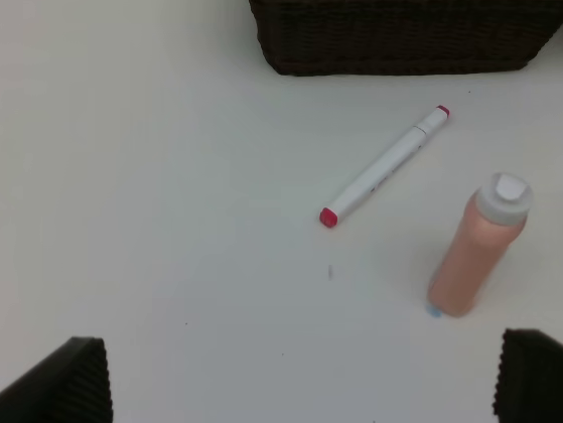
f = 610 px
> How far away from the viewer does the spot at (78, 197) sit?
43.6 centimetres
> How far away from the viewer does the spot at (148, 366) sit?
38.3 centimetres
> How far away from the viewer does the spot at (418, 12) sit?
44.8 centimetres
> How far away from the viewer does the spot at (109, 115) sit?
47.5 centimetres
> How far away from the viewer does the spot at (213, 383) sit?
38.0 centimetres
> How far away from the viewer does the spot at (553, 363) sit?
10.2 centimetres
